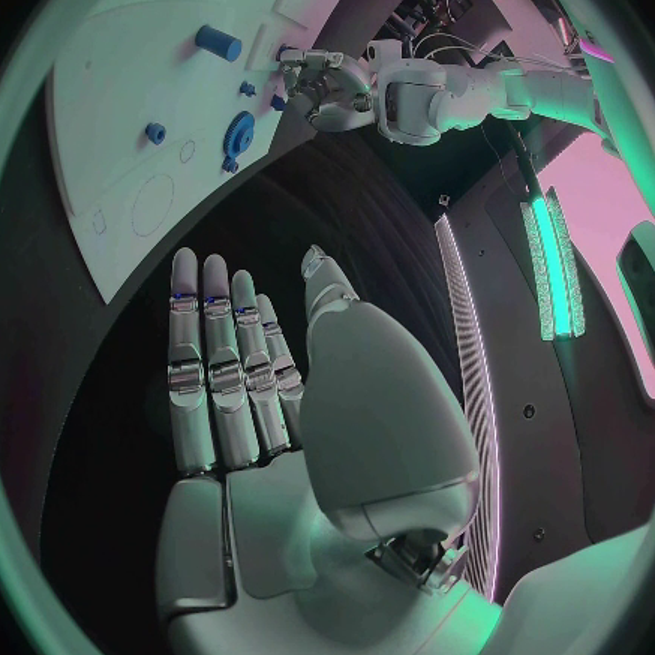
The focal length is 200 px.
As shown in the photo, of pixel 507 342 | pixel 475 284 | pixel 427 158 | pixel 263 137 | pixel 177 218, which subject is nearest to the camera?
pixel 177 218

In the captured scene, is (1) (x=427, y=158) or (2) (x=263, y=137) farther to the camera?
(1) (x=427, y=158)

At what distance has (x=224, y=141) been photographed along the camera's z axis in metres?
0.215

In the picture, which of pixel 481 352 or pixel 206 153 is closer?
pixel 206 153

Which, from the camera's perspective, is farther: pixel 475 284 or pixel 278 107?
pixel 475 284

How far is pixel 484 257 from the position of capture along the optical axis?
1.552 m

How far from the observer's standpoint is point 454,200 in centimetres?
238.5

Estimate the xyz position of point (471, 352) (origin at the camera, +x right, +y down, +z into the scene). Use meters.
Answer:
(1.075, 0.151, 1.277)

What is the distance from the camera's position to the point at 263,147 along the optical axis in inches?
13.41

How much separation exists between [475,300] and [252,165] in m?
1.816

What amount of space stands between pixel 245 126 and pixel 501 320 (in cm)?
172.0

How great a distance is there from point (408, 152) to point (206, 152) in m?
2.975

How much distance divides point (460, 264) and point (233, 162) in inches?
87.32

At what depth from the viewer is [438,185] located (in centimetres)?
235.9

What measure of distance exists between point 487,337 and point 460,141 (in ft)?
7.439

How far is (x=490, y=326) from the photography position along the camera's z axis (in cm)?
123.8

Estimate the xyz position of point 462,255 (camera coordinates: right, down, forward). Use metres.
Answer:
(1.460, -0.629, 1.848)

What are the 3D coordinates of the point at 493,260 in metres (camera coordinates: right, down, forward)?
(1.523, -0.500, 1.438)

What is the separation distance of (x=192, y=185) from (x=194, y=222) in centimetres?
8.7

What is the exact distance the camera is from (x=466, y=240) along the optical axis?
1873mm

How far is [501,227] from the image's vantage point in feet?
4.806

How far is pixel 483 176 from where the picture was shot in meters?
2.011

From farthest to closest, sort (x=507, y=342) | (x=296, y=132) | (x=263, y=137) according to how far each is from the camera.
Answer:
(x=507, y=342)
(x=296, y=132)
(x=263, y=137)
